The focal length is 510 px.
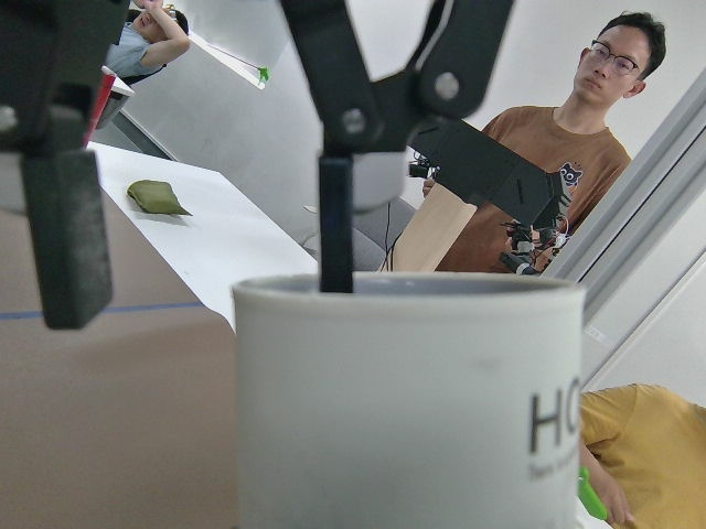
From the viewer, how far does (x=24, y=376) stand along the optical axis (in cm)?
48.9

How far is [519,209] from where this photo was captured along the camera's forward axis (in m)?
1.120

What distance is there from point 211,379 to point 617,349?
2.038 metres

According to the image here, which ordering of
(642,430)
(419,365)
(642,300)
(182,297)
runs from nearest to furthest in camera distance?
(419,365), (182,297), (642,430), (642,300)

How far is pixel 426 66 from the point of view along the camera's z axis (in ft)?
0.350

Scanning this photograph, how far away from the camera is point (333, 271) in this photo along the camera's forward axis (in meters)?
0.126

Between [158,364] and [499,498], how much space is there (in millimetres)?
565

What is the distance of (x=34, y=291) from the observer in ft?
1.965

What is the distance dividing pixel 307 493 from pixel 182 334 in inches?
24.12

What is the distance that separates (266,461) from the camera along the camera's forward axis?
0.375 feet

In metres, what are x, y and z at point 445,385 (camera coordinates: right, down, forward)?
(0.018, 0.025, 0.103)

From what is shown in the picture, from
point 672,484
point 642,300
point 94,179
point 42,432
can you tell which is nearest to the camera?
point 94,179

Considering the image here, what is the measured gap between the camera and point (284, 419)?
4.33 inches

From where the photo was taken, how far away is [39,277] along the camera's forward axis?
0.122m

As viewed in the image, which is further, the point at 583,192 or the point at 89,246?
the point at 583,192

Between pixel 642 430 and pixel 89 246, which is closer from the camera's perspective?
pixel 89 246

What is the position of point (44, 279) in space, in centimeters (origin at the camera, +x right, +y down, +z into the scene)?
(-7.4, 0.4, 12.2)

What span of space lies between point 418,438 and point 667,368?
2401 mm

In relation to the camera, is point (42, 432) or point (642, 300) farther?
point (642, 300)

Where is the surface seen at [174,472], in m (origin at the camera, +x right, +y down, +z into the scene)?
(-0.172, 0.202, 0.490)

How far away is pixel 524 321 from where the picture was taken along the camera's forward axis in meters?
0.110

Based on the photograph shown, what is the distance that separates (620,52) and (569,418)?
171.9 cm

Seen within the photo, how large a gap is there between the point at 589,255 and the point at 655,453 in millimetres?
1019
